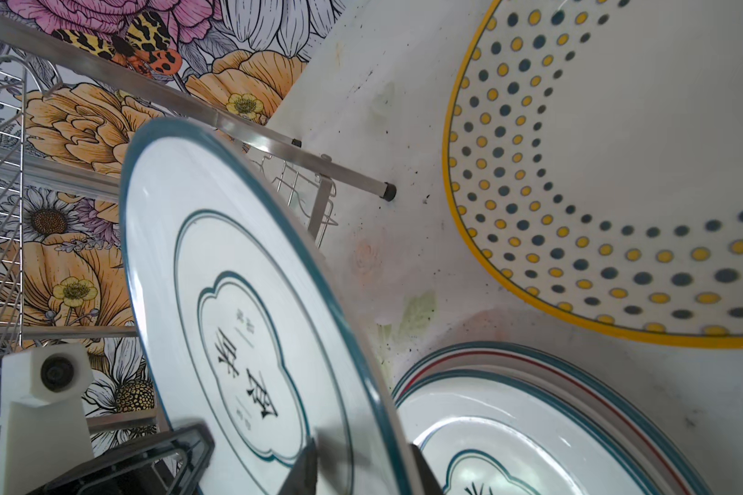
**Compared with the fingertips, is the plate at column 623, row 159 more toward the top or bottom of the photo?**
top

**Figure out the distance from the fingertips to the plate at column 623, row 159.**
7.5 inches

